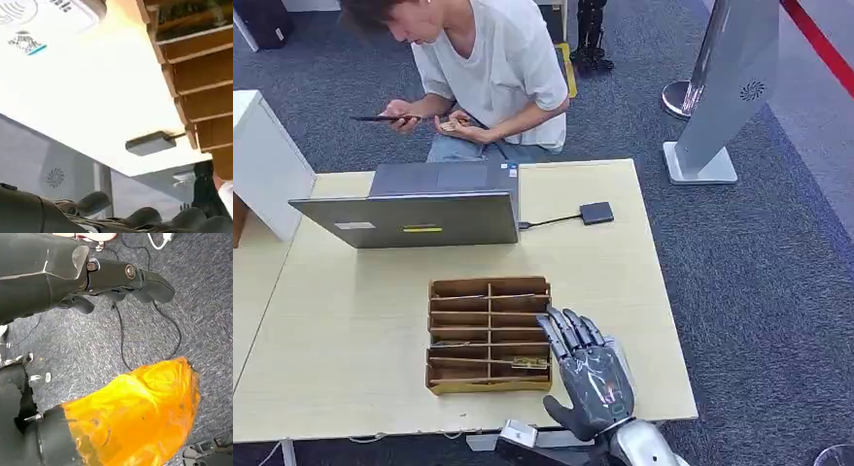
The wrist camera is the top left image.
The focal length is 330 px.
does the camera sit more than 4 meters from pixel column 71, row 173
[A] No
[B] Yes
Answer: A
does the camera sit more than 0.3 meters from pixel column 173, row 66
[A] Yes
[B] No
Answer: B
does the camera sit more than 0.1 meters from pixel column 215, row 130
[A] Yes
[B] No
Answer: A
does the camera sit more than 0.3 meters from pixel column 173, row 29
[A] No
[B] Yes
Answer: A
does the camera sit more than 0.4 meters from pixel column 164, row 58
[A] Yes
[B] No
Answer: B
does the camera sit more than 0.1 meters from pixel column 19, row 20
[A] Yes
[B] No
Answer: A
